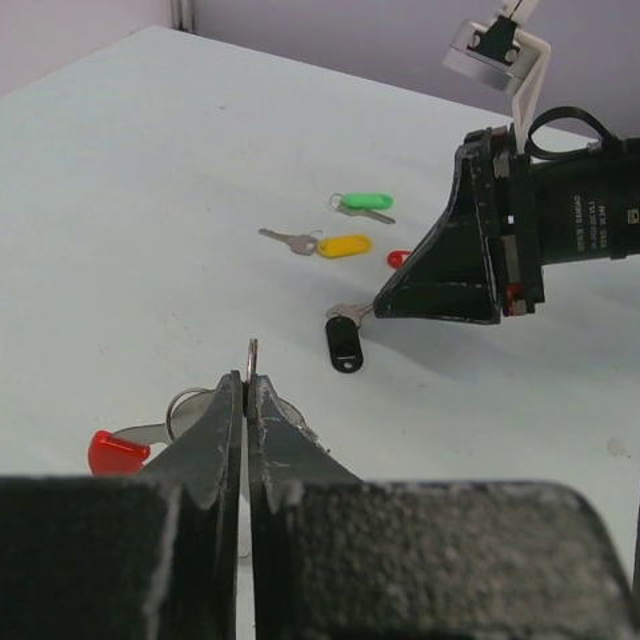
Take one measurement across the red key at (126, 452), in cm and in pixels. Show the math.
Real size ≈ 2.2 cm
Edges: (88, 452), (150, 452)
Size in pixels = 150 − 88 = 62 px
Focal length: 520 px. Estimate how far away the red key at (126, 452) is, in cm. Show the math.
Distance from the camera = focal length × real size / size in pixels = 520 × 2.2 / 62 = 18.5 cm
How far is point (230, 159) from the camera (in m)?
0.535
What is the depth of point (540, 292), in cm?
28.0
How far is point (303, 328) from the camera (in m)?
0.382
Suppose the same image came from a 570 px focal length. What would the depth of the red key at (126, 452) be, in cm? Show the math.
Distance from the camera = focal length × real size / size in pixels = 570 × 2.2 / 62 = 20.2 cm
